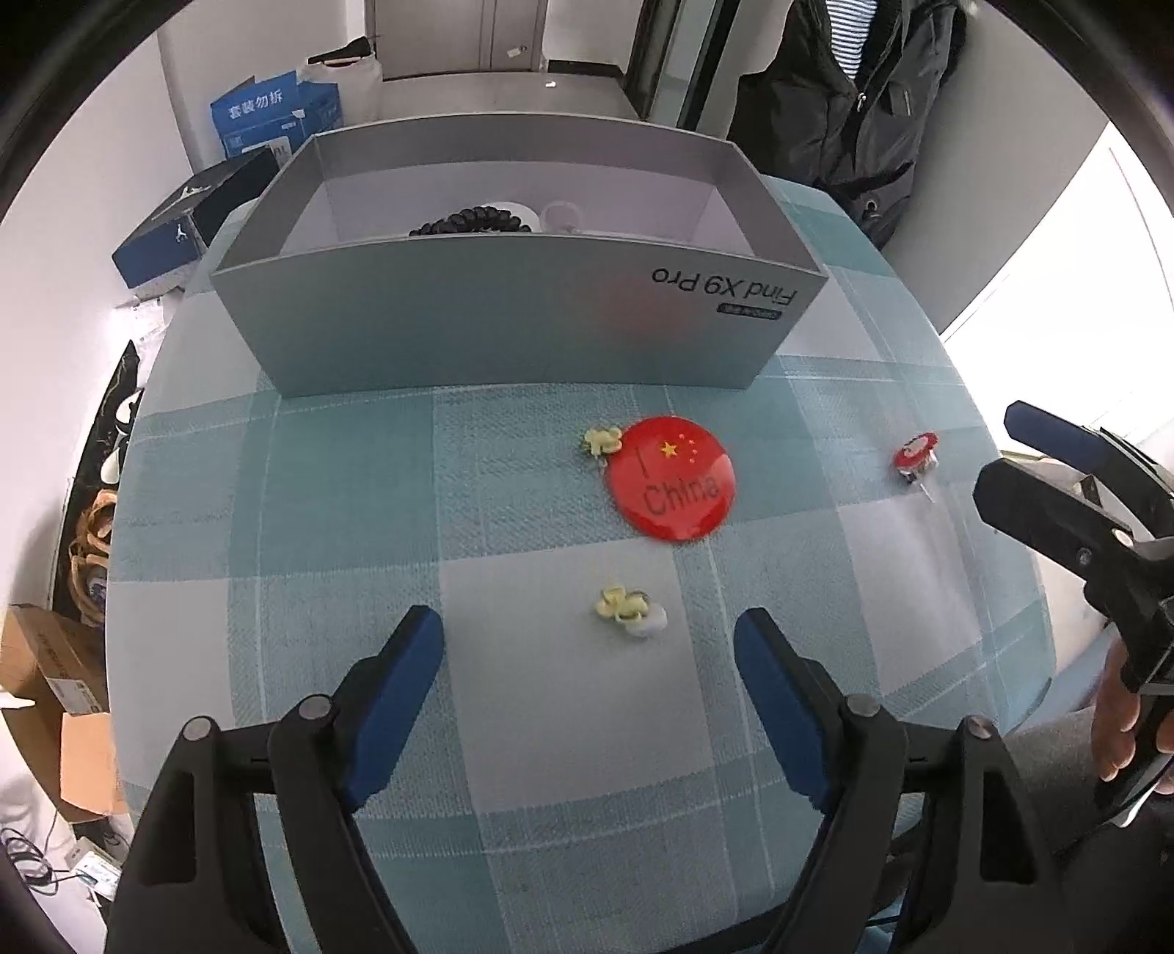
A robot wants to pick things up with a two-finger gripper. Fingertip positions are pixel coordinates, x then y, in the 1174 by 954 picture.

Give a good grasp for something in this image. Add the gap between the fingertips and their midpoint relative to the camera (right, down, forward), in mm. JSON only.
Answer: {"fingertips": [[884, 416], [930, 506]], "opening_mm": 45, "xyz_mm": [141, -17, 161]}

